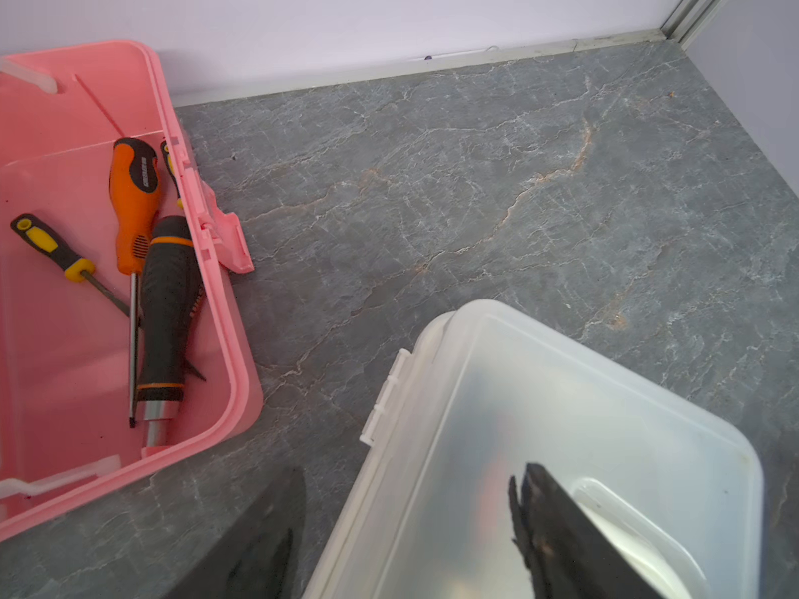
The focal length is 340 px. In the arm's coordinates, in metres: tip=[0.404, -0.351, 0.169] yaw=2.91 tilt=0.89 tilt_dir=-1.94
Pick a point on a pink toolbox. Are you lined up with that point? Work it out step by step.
Pink toolbox: pixel (77, 337)
Going straight down, the gripper lands at: (370, 466)
Offset right in the picture ≈ -0.205 m
Offset up in the picture ≈ 0.078 m
Picture right, in the arm's axes = (cos(yaw), sin(yaw)) = (cos(2.91), sin(2.91)) = (-0.973, 0.230)
Picture up, in the arm's axes = (-sin(yaw), cos(yaw)) = (-0.230, -0.973)
Move = offset right × picture right + offset up × picture up = -0.205 × (-0.973, 0.230) + 0.078 × (-0.230, -0.973) = (0.182, -0.123) m
Target = tip + move = (0.404, -0.351) + (0.182, -0.123) = (0.586, -0.474) m
Distance to move = √(0.182² + (-0.123)²) = 0.220 m
Lined up (within 0.02 m)? 0.220 ≥ 0.02, so no
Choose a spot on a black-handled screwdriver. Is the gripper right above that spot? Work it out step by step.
Black-handled screwdriver: pixel (166, 311)
Going straight down, the gripper lands at: (370, 466)
Offset right in the picture ≈ -0.138 m
Offset up in the picture ≈ 0.088 m
Picture right, in the arm's axes = (cos(yaw), sin(yaw)) = (cos(2.91), sin(2.91)) = (-0.973, 0.230)
Picture up, in the arm's axes = (-sin(yaw), cos(yaw)) = (-0.230, -0.973)
Move = offset right × picture right + offset up × picture up = -0.138 × (-0.973, 0.230) + 0.088 × (-0.230, -0.973) = (0.114, -0.117) m
Target = tip + move = (0.404, -0.351) + (0.114, -0.117) = (0.518, -0.468) m
Distance to move = √(0.114² + (-0.117)²) = 0.163 m
Lined up (within 0.02 m)? 0.163 ≥ 0.02, so no
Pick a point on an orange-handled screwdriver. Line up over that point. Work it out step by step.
Orange-handled screwdriver: pixel (135, 196)
Going straight down, the gripper lands at: (370, 466)
Offset right in the picture ≈ -0.180 m
Offset up in the picture ≈ 0.169 m
Picture right, in the arm's axes = (cos(yaw), sin(yaw)) = (cos(2.91), sin(2.91)) = (-0.973, 0.230)
Picture up, in the arm's axes = (-sin(yaw), cos(yaw)) = (-0.230, -0.973)
Move = offset right × picture right + offset up × picture up = -0.180 × (-0.973, 0.230) + 0.169 × (-0.230, -0.973) = (0.136, -0.206) m
Target = tip + move = (0.404, -0.351) + (0.136, -0.206) = (0.540, -0.557) m
Distance to move = √(0.136² + (-0.206)²) = 0.247 m
Lined up already (within 0.02 m)? 0.247 ≥ 0.02, so no
